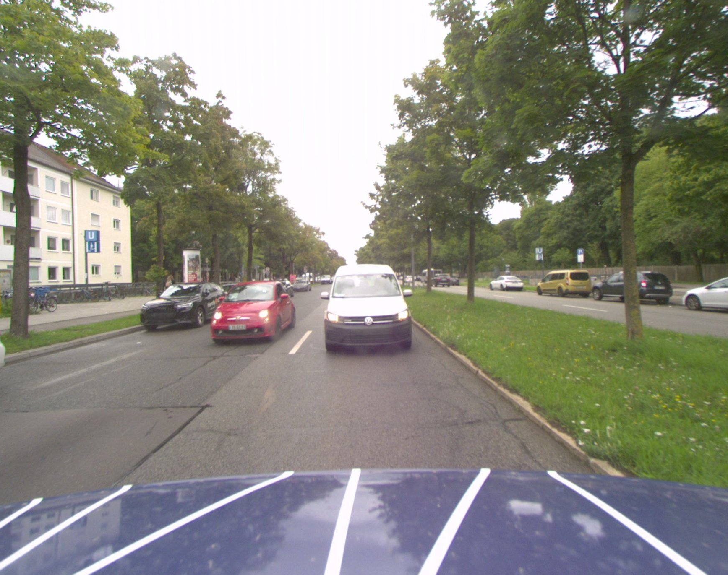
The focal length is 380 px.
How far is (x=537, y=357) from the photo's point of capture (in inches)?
250

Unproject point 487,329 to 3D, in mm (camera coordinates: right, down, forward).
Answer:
(3074, 1042, 9640)

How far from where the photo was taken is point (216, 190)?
775 inches

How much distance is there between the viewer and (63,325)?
13.5 m

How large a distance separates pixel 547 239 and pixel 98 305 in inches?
2728

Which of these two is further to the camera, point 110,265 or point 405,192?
point 110,265

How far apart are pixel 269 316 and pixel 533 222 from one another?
267 ft

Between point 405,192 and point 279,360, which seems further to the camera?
point 405,192

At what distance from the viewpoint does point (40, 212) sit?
35174 mm

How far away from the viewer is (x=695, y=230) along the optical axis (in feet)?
96.8

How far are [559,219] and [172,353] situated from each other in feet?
217

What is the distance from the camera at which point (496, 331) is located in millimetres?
9115

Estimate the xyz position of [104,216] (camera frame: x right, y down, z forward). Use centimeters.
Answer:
(-3091, -850, 4462)

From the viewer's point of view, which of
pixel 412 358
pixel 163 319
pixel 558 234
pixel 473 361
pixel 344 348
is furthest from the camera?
pixel 558 234

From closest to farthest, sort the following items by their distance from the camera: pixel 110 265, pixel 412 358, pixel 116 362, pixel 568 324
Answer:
pixel 412 358
pixel 116 362
pixel 568 324
pixel 110 265

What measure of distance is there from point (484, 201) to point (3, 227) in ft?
127

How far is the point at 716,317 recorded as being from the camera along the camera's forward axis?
13961 mm

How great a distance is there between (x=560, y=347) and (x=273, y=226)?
23.8 meters

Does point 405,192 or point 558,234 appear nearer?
point 405,192

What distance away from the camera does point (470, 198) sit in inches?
547

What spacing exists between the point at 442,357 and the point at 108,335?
400 inches

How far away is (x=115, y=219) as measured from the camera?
1848 inches

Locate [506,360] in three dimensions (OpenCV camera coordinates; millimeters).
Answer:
(2285, 1168, 6235)
